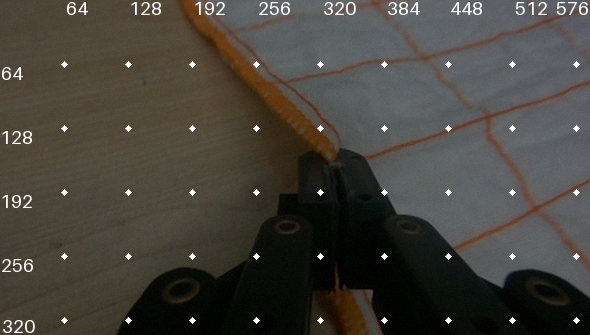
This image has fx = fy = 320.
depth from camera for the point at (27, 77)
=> Approx. 12.9 cm.
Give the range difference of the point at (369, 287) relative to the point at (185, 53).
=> Approx. -6.3 cm.
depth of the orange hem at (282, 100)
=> Approx. 11.9 cm.
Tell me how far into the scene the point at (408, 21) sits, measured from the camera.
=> Approx. 17.0 cm.
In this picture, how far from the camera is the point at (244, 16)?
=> Approx. 15.7 cm.
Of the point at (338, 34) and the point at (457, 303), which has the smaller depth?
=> The point at (457, 303).
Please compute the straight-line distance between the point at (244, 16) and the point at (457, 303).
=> Approx. 15.3 cm.
